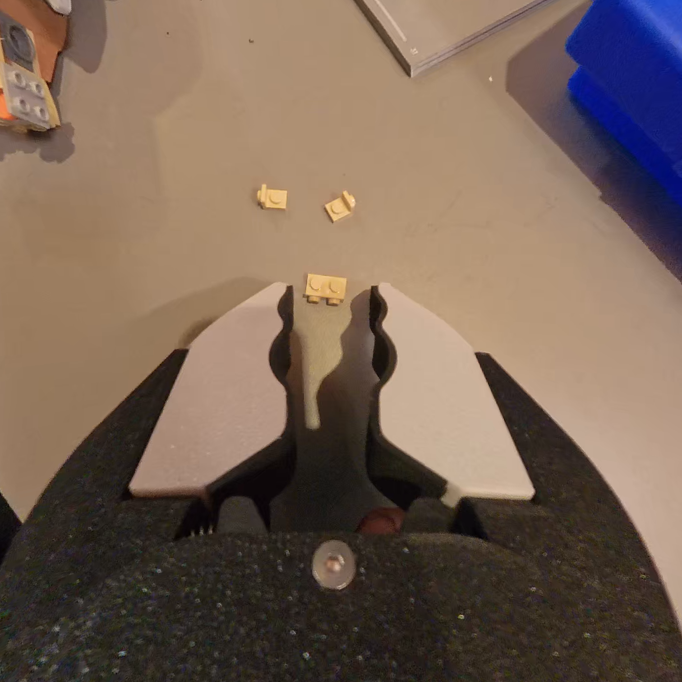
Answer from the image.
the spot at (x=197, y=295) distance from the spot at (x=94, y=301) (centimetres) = 4
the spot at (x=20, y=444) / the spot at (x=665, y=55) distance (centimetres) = 26
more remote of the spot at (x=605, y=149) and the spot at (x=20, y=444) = spot at (x=605, y=149)
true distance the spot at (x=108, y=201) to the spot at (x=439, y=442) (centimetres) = 16
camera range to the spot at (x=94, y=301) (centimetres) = 14
